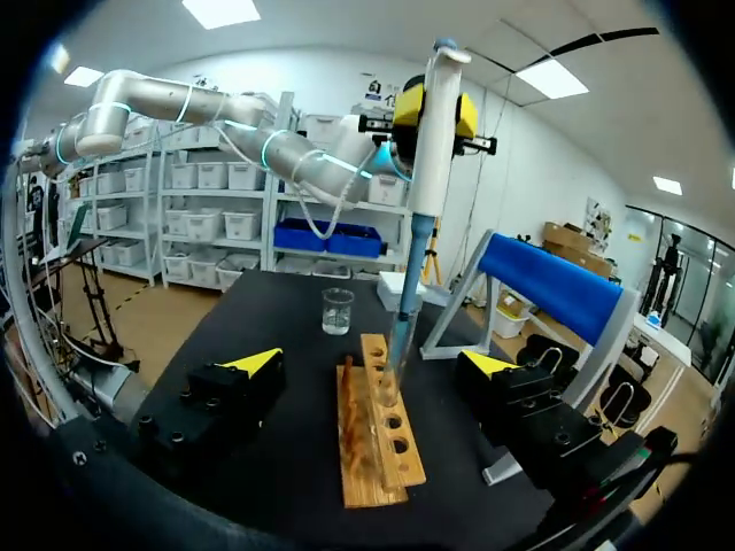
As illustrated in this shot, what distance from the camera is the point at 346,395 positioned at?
0.964 ft

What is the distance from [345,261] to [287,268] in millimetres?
565

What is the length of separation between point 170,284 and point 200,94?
2320 millimetres

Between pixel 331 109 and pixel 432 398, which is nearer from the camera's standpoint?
pixel 432 398

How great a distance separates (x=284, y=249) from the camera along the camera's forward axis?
1815mm

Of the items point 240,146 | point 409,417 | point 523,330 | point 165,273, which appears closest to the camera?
point 409,417

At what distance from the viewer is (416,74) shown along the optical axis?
6.375ft

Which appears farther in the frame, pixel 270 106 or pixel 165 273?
pixel 165 273

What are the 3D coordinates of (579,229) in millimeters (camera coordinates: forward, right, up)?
(2744, 3259, 622)

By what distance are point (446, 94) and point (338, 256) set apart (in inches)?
70.45

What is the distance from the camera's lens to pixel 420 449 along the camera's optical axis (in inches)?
9.87

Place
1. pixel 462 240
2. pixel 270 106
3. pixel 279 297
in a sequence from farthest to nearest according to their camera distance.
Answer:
pixel 462 240 > pixel 270 106 > pixel 279 297

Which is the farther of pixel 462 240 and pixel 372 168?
pixel 462 240

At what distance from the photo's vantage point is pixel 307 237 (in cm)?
179.3

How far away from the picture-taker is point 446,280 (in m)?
2.749

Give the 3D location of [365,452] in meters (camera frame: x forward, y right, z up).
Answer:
(0.229, -0.008, -0.221)

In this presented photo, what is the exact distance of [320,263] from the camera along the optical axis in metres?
2.244

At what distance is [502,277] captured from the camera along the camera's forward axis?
1.090 ft

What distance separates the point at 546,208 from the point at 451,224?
1.602m

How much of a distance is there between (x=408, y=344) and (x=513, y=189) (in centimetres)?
306.8

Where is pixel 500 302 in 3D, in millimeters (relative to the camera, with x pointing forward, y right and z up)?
(2116, 1243, -331)

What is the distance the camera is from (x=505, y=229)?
8.769 ft

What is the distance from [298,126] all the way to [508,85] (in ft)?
7.601
